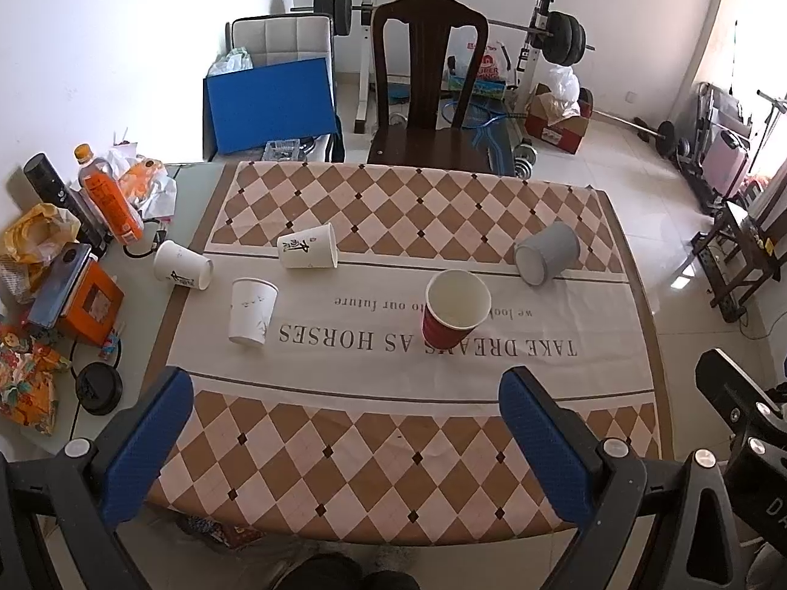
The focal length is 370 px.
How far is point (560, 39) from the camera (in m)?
1.505
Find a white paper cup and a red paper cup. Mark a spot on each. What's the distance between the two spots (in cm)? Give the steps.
White paper cup: pixel (308, 246), depth ≈ 58.1 cm
Red paper cup: pixel (454, 309), depth ≈ 51.0 cm
Difference in the image plane ≈ 23.0 cm
Depth difference = 58.1 - 51.0 = 7.1 cm
Straight-line distance = √(difference in the image plane² + depth difference²) = √(23.0² + 7.1²) = 24.1 cm
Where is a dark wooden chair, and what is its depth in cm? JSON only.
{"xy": [429, 91], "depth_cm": 126.9}
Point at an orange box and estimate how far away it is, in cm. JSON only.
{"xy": [89, 301], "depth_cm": 50.3}
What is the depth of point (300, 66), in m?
1.181
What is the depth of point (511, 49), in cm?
196.7
